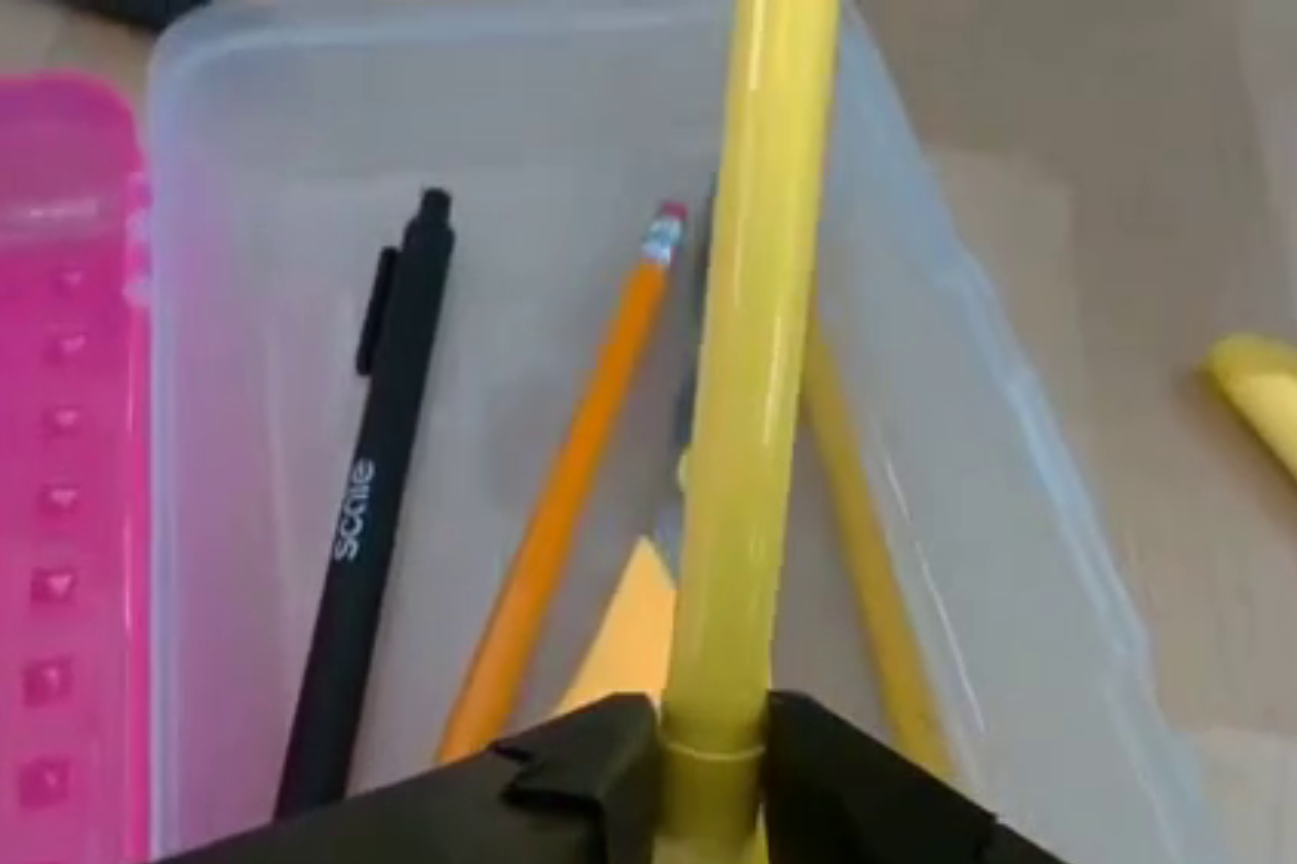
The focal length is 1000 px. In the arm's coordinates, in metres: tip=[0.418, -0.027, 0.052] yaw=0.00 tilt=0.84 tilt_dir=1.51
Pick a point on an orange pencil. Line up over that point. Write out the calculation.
Orange pencil: at (505, 644)
Where the gripper would land: (671, 737)
Error right in the image ≈ -0.020 m
Error up in the image ≈ 0.028 m
Image right, in the arm's axes = (cos(yaw), sin(yaw)) = (cos(0.00), sin(0.00)) = (1.000, 0.000)
Image up, in the arm's axes = (-sin(yaw), cos(yaw)) = (0.000, 1.000)
Move = error right * image right + error up * image up = -0.020 * (1.000, 0.000) + 0.028 * (0.000, 1.000) = (-0.020, 0.028) m
Target = tip + move = (0.418, -0.027) + (-0.020, 0.028) = (0.398, 0.001) m
Length of the move = sqrt((-0.020)^2 + 0.028^2) = 0.034 m
Lined up before the move (within 0.02 m)? 0.034 >= 0.02, so no
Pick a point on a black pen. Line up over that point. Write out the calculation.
Black pen: at (404, 309)
Where the gripper would land: (671, 737)
Error right in the image ≈ -0.041 m
Error up in the image ≈ 0.094 m
Image right, in the arm's axes = (cos(yaw), sin(yaw)) = (cos(0.00), sin(0.00)) = (1.000, 0.000)
Image up, in the arm's axes = (-sin(yaw), cos(yaw)) = (0.000, 1.000)
Move = error right * image right + error up * image up = -0.041 * (1.000, 0.000) + 0.094 * (0.000, 1.000) = (-0.041, 0.094) m
Target = tip + move = (0.418, -0.027) + (-0.041, 0.094) = (0.377, 0.067) m
Length of the move = sqrt((-0.041)^2 + 0.094^2) = 0.103 m
Lined up before the move (within 0.02 m)? 0.103 >= 0.02, so no
